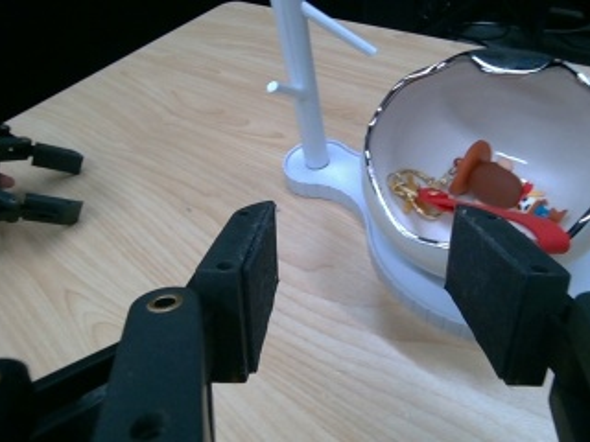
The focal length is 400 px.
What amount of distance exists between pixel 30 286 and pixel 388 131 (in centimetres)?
29.3

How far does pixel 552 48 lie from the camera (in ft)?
4.855

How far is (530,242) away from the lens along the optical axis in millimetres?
80

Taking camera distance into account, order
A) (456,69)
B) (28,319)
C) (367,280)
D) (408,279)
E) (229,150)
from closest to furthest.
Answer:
1. (456,69)
2. (408,279)
3. (367,280)
4. (28,319)
5. (229,150)

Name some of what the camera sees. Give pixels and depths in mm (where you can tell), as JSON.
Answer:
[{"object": "red strap", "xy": [541, 232]}, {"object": "white egg-shaped bowl", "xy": [513, 129], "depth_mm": 245}, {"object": "white peg stand", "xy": [295, 83], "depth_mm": 274}, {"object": "gold chain", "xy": [408, 185]}]

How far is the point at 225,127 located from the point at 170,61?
20.2 cm

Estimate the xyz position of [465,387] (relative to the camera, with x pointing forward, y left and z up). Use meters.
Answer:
(0.209, -0.092, -0.090)

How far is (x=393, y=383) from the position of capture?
219 mm

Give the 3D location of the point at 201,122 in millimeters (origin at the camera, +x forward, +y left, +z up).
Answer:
(436, 98, 105)

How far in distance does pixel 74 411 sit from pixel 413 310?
0.206 meters

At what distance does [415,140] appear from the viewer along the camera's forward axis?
27.0 cm

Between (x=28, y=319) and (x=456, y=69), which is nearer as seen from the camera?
(x=456, y=69)

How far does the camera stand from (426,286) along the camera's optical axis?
23.9 cm

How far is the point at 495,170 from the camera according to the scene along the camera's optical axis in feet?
0.785

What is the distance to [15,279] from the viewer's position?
33.5cm

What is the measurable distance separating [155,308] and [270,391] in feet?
0.592

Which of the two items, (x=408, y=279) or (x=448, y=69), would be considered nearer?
(x=448, y=69)

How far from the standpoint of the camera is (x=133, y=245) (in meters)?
0.332
